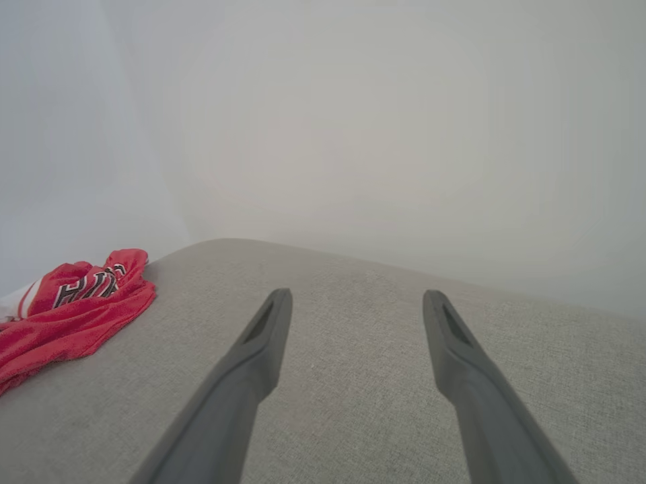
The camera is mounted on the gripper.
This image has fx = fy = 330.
From where the camera stands, is the garment at column 45, row 329 or the surface at column 126, row 398 closer?
Answer:
surface at column 126, row 398
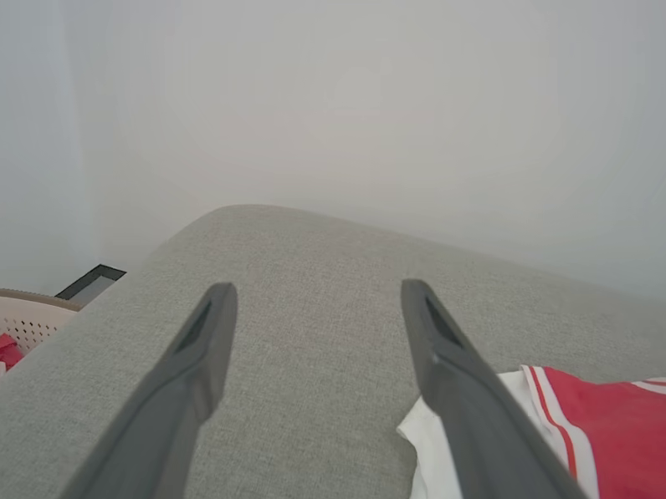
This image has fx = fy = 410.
From where the camera stands, is the surface at column 38, row 310 or the surface at column 458, row 369 closer?
Answer:
surface at column 458, row 369
